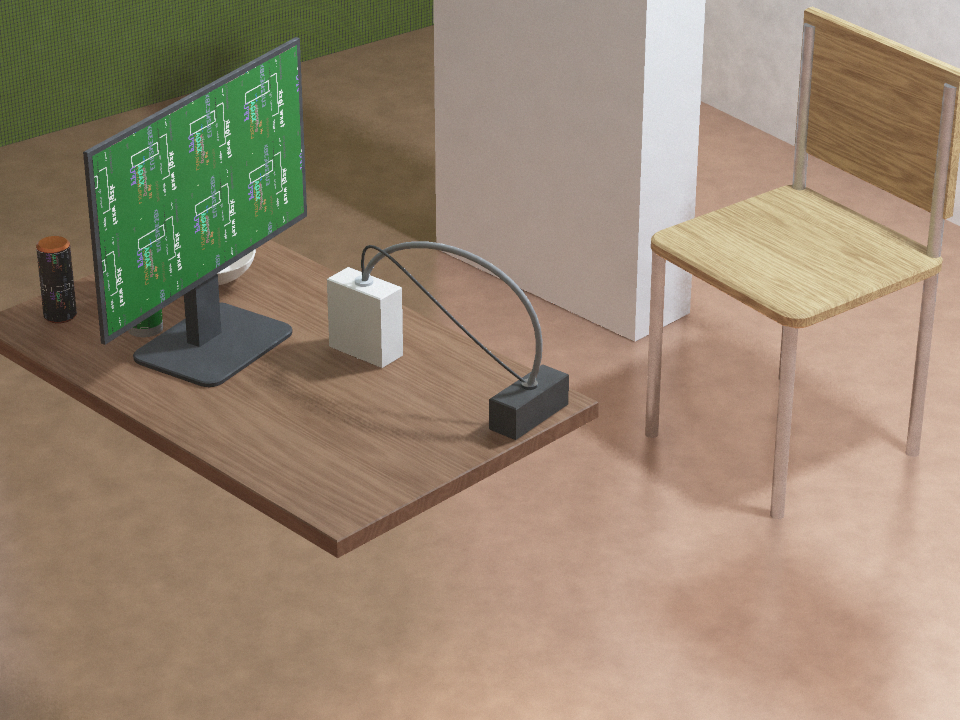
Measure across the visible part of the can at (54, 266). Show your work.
True span: about 14.1 cm
Edges: (52, 236), (60, 322)
Span in pixels = sqrt((60 - 52)^2 + (322 - 236)^2) = 86 px
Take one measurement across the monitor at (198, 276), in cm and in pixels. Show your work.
True span: about 44.9 cm
Edges: (191, 93), (203, 386)
Span in pixels = sqrt((203 - 191)^2 + (386 - 93)^2) = 293 px
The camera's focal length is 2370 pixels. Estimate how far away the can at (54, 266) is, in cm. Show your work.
Depth = focal length * true span / span in pixels = 2370 * 14.1 / 86 = 388.6 cm
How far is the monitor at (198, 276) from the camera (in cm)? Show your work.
Depth = focal length * true span / span in pixels = 2370 * 44.9 / 293 = 363.2 cm
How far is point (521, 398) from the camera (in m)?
3.48
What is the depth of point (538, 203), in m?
5.34
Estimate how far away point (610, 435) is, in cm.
493.9
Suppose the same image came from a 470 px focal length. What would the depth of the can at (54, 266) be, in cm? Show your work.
Depth = focal length * true span / span in pixels = 470 * 14.1 / 86 = 77.1 cm
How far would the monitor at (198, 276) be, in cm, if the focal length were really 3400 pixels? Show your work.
Depth = focal length * true span / span in pixels = 3400 * 44.9 / 293 = 521.0 cm
